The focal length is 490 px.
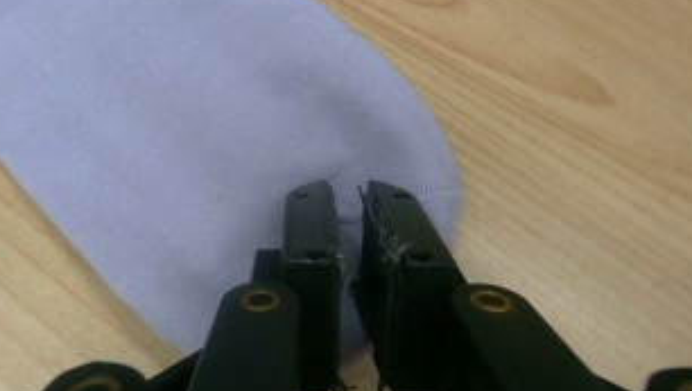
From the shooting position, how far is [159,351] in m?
0.095

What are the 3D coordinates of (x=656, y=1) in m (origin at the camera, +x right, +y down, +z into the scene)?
(0.095, -0.060, 0.161)

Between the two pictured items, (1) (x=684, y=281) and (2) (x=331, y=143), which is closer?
(2) (x=331, y=143)

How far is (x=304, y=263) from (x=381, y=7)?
95mm

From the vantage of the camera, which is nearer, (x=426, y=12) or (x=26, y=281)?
(x=26, y=281)

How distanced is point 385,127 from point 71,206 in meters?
0.073

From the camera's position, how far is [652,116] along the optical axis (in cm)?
14.5

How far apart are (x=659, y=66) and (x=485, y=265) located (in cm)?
8.5

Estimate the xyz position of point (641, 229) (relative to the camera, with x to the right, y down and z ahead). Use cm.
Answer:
(7.5, 0.9, 13.3)

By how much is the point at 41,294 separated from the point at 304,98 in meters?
0.071

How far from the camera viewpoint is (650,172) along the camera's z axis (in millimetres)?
139

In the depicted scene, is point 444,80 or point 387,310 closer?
point 387,310

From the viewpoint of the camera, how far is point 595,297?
0.407 ft

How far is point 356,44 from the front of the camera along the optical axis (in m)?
0.113

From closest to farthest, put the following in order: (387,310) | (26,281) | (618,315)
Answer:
(387,310), (26,281), (618,315)

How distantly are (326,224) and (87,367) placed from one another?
4.1 cm

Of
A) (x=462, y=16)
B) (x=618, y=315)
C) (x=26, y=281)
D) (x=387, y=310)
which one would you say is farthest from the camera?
(x=462, y=16)

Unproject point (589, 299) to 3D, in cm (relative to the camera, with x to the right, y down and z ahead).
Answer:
(5.8, 2.5, 12.4)

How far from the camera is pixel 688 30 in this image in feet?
0.521

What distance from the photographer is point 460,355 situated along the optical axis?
0.065 meters

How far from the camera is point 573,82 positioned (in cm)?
14.4

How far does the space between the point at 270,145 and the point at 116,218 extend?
36 millimetres

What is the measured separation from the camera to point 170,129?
10.1 centimetres
